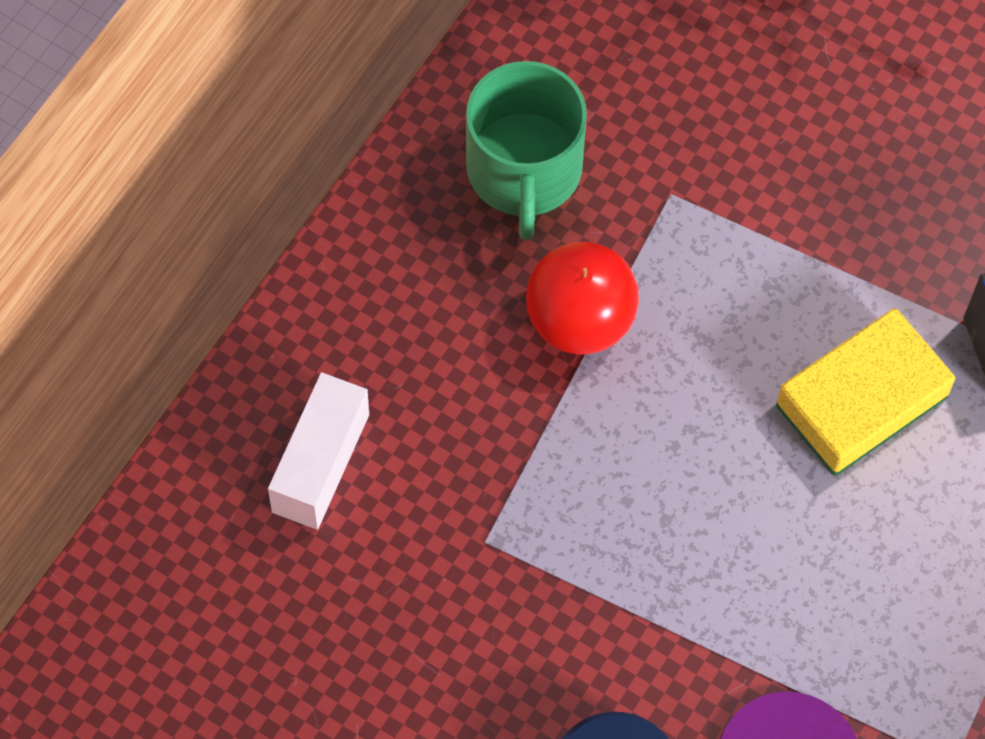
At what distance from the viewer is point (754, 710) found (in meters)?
1.902

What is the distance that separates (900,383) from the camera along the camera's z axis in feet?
6.443

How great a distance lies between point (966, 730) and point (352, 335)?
0.503 metres

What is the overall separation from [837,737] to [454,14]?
0.971m

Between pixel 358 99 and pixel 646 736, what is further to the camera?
pixel 358 99

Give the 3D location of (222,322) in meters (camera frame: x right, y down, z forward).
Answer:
(-0.236, -0.041, 2.501)

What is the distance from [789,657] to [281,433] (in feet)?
1.249

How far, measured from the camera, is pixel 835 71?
2.103m

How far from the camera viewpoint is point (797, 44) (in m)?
2.111

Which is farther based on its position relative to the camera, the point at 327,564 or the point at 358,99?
the point at 358,99

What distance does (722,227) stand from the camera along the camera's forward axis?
204.9 centimetres

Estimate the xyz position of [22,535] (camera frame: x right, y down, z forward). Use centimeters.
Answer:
(-38.2, 13.5, 232.9)

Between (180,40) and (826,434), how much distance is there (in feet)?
1.795

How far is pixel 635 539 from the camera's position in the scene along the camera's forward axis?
1.954 metres

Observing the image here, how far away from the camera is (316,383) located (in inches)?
76.76

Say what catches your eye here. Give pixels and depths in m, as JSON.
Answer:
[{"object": "block", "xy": [318, 451], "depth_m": 1.930}]

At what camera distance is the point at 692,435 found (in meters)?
1.985

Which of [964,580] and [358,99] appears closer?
[964,580]
